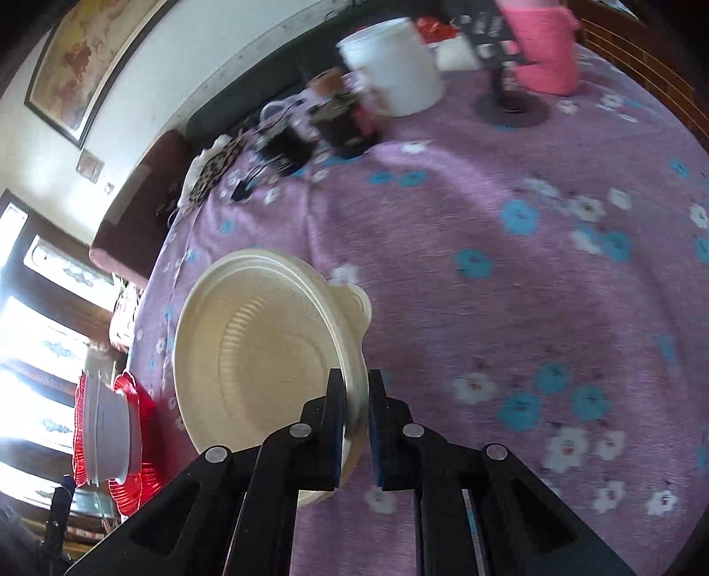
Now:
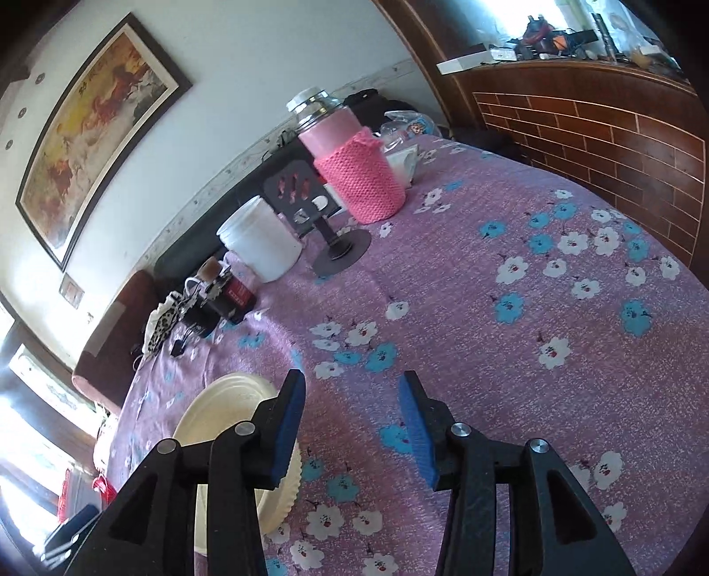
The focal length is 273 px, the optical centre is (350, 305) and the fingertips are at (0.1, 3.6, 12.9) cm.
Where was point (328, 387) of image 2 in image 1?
[599, 265]
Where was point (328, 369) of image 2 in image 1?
[593, 242]
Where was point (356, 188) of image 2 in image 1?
[547, 53]
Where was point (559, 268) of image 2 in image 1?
out of view
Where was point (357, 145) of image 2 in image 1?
[562, 17]
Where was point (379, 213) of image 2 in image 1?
[554, 87]
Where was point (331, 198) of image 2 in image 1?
[521, 48]
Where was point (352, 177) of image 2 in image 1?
[547, 41]
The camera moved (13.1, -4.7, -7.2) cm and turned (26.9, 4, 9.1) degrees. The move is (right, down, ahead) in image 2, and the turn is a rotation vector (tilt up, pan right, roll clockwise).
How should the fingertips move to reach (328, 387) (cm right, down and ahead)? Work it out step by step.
Match in image 1: (599, 265)
Lens distortion: too large to triangulate
Depth: about 18.8 cm
Right of the camera: about -1.6 cm
Down from the camera: about 5.8 cm
Offset = (right, down, depth) - fingertips = (-1.6, 5.8, 18.8) - (0.1, 3.6, 12.9) = (-1.7, 2.2, 5.9) cm
Is that point where the fingertips would close? no
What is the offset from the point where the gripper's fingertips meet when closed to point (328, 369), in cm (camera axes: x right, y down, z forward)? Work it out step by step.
Match in image 1: (593, 242)
Lens distortion: too large to triangulate
Depth: about 19.2 cm
Right of the camera = (x - centre x) * depth / focal length = (328 - 350) * 19.2 / 273 = -1.5 cm
Down from the camera = (y - centre y) * depth / focal length = (369 - 305) * 19.2 / 273 = 4.5 cm
Offset = (right, down, depth) - fingertips = (-1.5, 4.5, 19.2) - (0.1, 3.6, 12.9) = (-1.6, 0.9, 6.3) cm
Is that point where the fingertips would close? no
